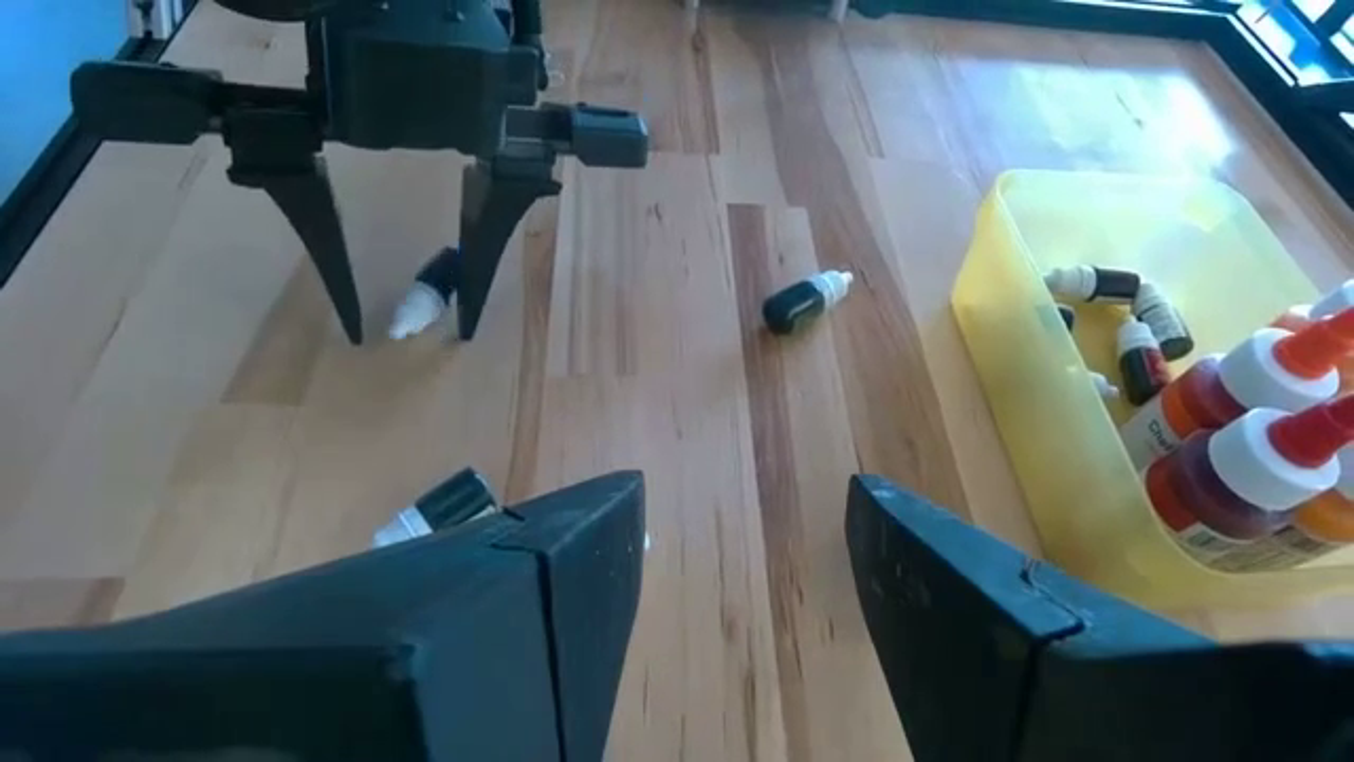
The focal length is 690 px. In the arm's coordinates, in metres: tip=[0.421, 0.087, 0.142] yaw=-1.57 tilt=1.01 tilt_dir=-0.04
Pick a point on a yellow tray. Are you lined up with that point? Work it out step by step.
Yellow tray: pixel (1173, 229)
Going straight down, the gripper lands at: (693, 708)
Error right in the picture ≈ 0.233 m
Error up in the picture ≈ 0.212 m
Picture right, in the arm's axes = (cos(yaw), sin(yaw)) = (cos(-1.57), sin(-1.57)) = (0.001, -1.000)
Picture up, in the arm's axes = (-sin(yaw), cos(yaw)) = (1.000, 0.001)
Move = error right × picture right + error up × picture up = 0.233 × (0.001, -1.000) + 0.212 × (1.000, 0.001) = (0.212, -0.233) m
Goal = tip + move = (0.421, 0.087) + (0.212, -0.233) = (0.633, -0.146) m
Distance to move = √(0.212² + (-0.233)²) = 0.315 m
Lined up (within 0.02 m)? 0.315 ≥ 0.02, so no
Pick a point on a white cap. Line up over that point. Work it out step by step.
White cap: pixel (1272, 483)
Going straight down, the gripper lands at: (693, 708)
Error right in the picture ≈ 0.159 m
Error up in the picture ≈ 0.043 m
Picture right, in the arm's axes = (cos(yaw), sin(yaw)) = (cos(-1.57), sin(-1.57)) = (0.001, -1.000)
Picture up, in the arm's axes = (-sin(yaw), cos(yaw)) = (1.000, 0.001)
Move = error right × picture right + error up × picture up = 0.159 × (0.001, -1.000) + 0.043 × (1.000, 0.001) = (0.043, -0.159) m
Goal = tip + move = (0.421, 0.087) + (0.043, -0.159) = (0.464, -0.072) m
Distance to move = √(0.043² + (-0.159)²) = 0.165 m
Lined up already (within 0.02 m)? 0.165 ≥ 0.02, so no
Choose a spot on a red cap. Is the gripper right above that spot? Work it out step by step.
Red cap: pixel (1308, 350)
Going straight down, the gripper lands at: (693, 708)
Error right in the picture ≈ 0.182 m
Error up in the picture ≈ 0.084 m
Picture right, in the arm's axes = (cos(yaw), sin(yaw)) = (cos(-1.57), sin(-1.57)) = (0.001, -1.000)
Picture up, in the arm's axes = (-sin(yaw), cos(yaw)) = (1.000, 0.001)
Move = error right × picture right + error up × picture up = 0.182 × (0.001, -1.000) + 0.084 × (1.000, 0.001) = (0.084, -0.182) m
Goal = tip + move = (0.421, 0.087) + (0.084, -0.182) = (0.505, -0.095) m
Distance to move = √(0.084² + (-0.182)²) = 0.200 m
Lined up (within 0.02 m)? 0.200 ≥ 0.02, so no
